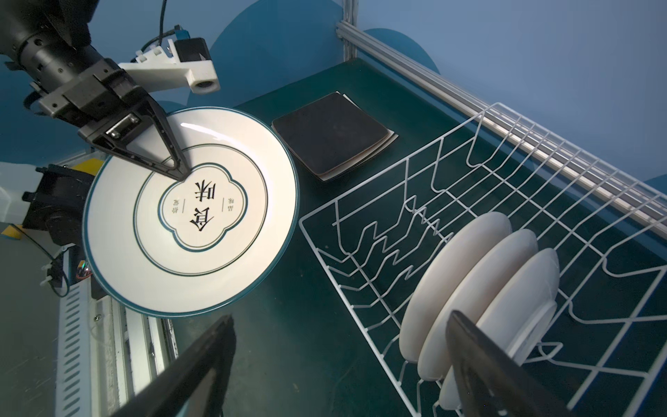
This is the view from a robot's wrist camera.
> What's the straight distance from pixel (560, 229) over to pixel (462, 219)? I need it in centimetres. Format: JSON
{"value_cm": 16.5}
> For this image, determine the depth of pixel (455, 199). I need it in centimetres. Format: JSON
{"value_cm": 45.4}
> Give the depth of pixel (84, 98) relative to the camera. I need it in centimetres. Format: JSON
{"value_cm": 19.0}
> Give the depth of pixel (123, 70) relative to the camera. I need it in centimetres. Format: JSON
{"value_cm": 20.3}
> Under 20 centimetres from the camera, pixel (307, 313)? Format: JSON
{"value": false}
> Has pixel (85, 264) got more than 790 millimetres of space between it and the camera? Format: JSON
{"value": false}
